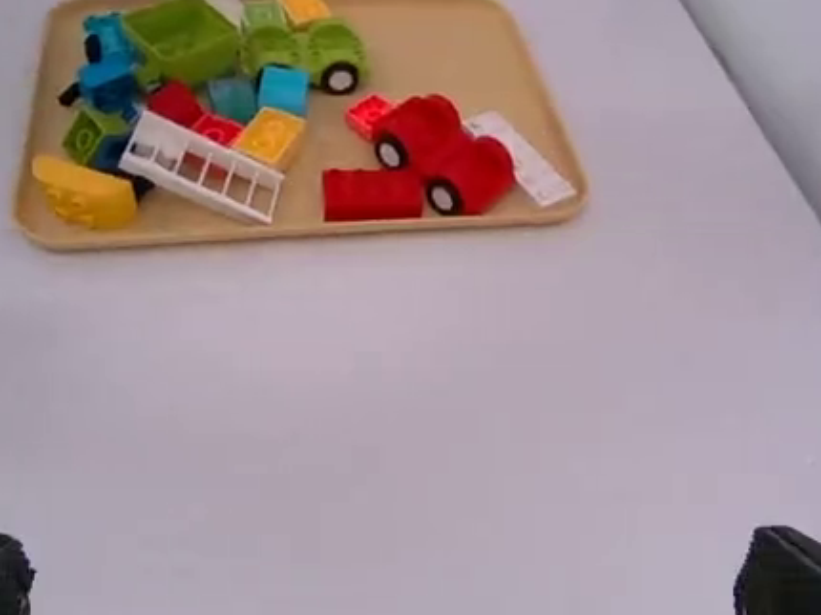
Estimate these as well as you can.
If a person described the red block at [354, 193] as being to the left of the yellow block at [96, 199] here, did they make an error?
Yes.
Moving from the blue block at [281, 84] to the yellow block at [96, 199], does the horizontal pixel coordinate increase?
No.
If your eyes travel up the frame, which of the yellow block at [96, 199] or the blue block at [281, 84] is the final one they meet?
The blue block.
